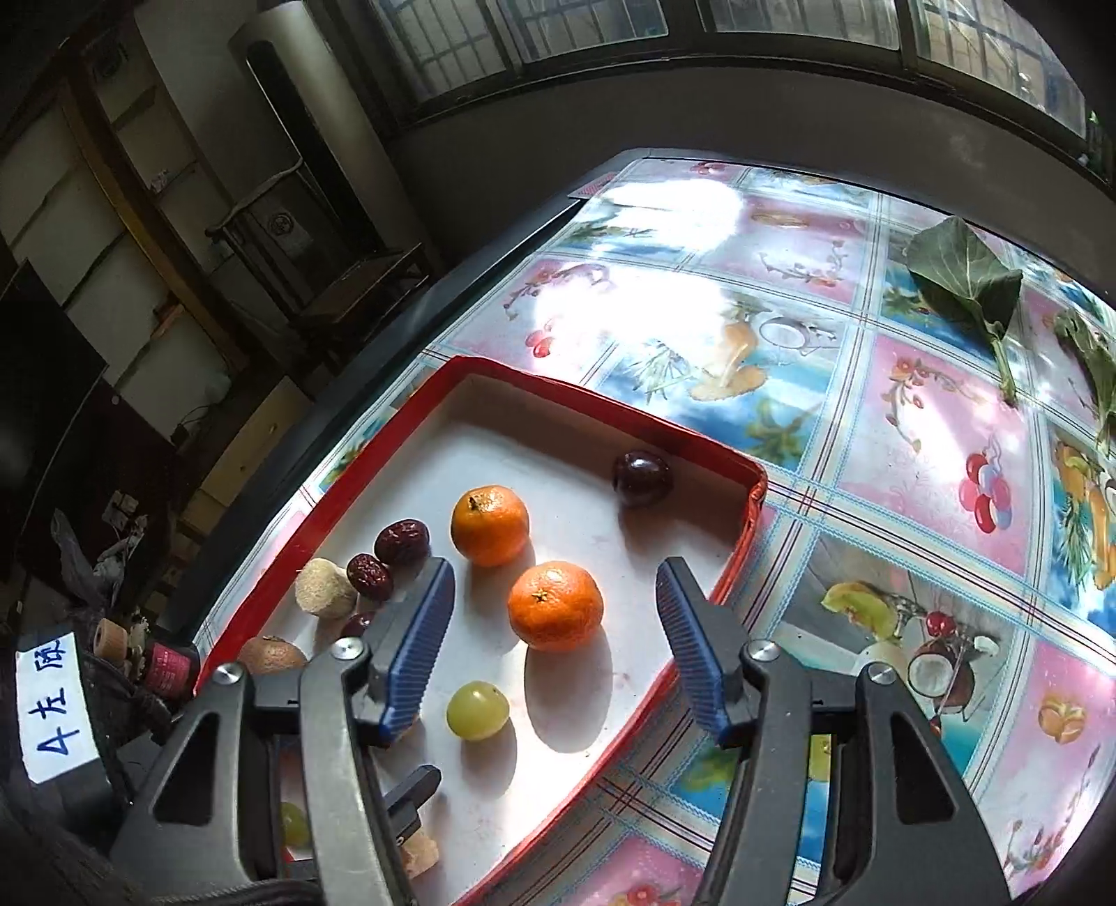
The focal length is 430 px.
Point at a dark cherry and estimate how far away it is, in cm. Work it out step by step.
Location: (641, 477)
Opposite edges: (615, 490), (667, 464)
Size in the image = √((667 - 615)² + (490 - 464)²) = 58 px
Physical size ≈ 2.5 cm
Distance from the camera = focal length × physical size / size in the image = 430 × 2.5 / 58 = 18.5 cm
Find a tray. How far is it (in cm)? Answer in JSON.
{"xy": [755, 489], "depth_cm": 15.2}
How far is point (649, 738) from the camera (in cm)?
13.8
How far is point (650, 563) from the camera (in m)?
0.177
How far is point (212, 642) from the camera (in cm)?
22.8
